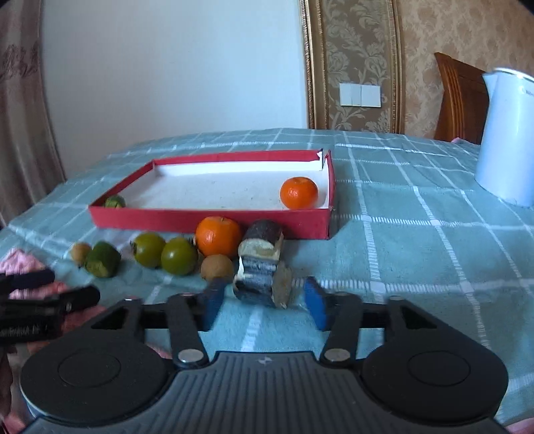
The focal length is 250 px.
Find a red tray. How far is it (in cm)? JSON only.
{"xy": [172, 220], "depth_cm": 25.9}
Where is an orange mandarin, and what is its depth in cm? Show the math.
Pixel: (298, 193)
Opposite edges: (279, 193), (318, 193)
Span in pixels = 318 - 279 = 39 px
Physical span ≈ 4.4 cm
Distance from the camera = focal length × physical span / span in pixels = 250 × 4.4 / 39 = 28.2 cm
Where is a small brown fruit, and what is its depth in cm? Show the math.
Pixel: (217, 267)
Opposite edges: (200, 269), (234, 267)
Span in pixels = √((234 - 200)² + (269 - 267)²) = 34 px
Physical span ≈ 2.8 cm
Distance from the camera = focal length × physical span / span in pixels = 250 × 2.8 / 34 = 20.6 cm
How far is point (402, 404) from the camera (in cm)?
3.6
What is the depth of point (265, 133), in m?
0.656
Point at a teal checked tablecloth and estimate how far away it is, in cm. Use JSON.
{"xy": [417, 233], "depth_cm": 23.4}
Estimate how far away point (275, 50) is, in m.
0.784
